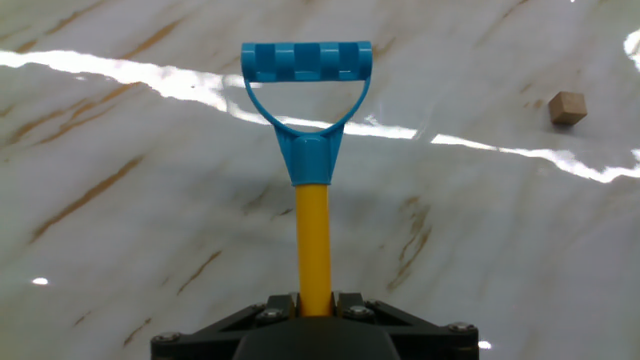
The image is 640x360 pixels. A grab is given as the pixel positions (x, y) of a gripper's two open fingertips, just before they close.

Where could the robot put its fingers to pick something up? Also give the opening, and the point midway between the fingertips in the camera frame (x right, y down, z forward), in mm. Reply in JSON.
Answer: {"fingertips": [[536, 88], [591, 135]], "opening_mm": 58, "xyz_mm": [197, -52, 371]}

